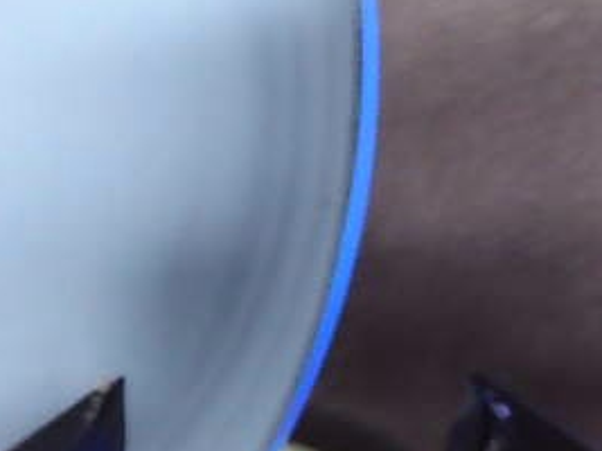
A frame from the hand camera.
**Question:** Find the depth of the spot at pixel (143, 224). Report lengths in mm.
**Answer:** ~214 mm

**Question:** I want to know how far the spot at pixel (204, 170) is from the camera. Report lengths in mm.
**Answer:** ~212 mm

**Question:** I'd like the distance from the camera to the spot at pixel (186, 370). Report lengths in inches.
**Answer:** ~8.0 in

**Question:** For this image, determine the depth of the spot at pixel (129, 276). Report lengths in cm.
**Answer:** ~21.3 cm

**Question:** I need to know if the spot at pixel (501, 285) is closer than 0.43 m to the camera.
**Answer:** yes

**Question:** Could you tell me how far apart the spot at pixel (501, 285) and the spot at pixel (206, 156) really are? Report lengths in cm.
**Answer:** ~9.0 cm

